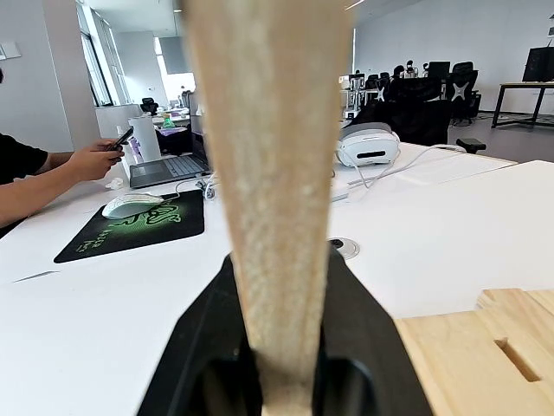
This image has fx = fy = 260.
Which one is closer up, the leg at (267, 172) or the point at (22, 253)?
leg at (267, 172)
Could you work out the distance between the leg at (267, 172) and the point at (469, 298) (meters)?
0.322
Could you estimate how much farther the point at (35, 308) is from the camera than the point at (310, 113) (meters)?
0.293
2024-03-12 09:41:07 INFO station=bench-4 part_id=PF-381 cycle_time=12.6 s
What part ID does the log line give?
The part ID in the log line is PF-381.
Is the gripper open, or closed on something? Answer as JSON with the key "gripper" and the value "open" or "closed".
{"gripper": "closed"}
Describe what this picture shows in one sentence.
A pale wooden bar stands upright close to the camera between black gripper parts, with a white office desk behind it where a person is holding a phone near a laptop.
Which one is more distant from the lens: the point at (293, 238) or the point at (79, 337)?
point at (79, 337)
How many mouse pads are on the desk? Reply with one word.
One
